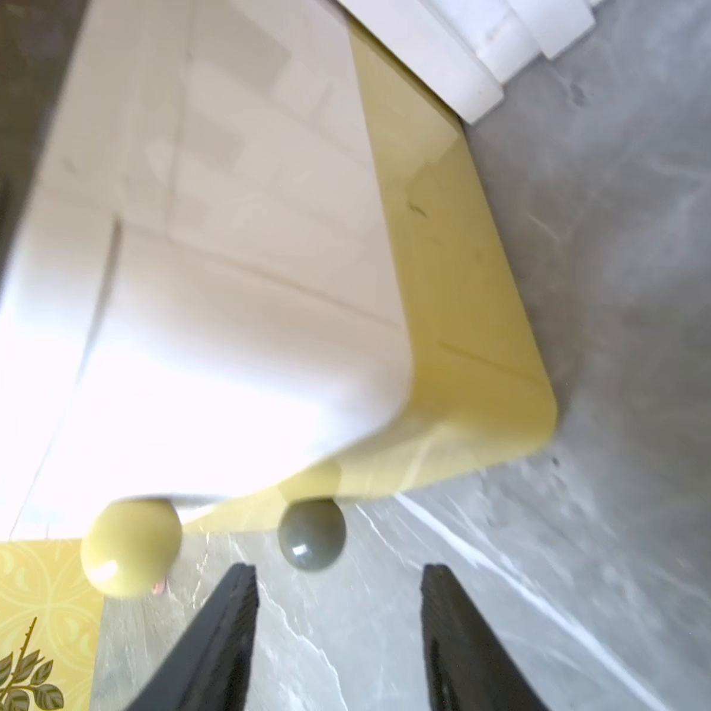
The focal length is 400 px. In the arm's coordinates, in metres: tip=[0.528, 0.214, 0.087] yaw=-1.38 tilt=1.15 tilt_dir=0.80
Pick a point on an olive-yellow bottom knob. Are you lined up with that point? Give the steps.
Olive-yellow bottom knob: pixel (131, 544)
Going straight down, the gripper lands at: (507, 569)
Offset right in the image: about -0.056 m
Offset up in the image: about 0.007 m
Image right, in the arm's axes = (cos(yaw), sin(yaw)) = (cos(-1.38), sin(-1.38)) = (0.190, -0.982)
Image up, in the arm's axes = (-sin(yaw), cos(yaw)) = (0.982, 0.190)
Move = offset right * image right + offset up * image up = -0.056 * (0.190, -0.982) + 0.007 * (0.982, 0.190) = (-0.004, 0.056) m
Goal = tip + move = (0.528, 0.214) + (-0.004, 0.056) = (0.524, 0.270) m
Distance to move = sqrt((-0.004)^2 + 0.056^2) = 0.056 m
Lined up (within 0.02 m)? 0.056 >= 0.02, so no
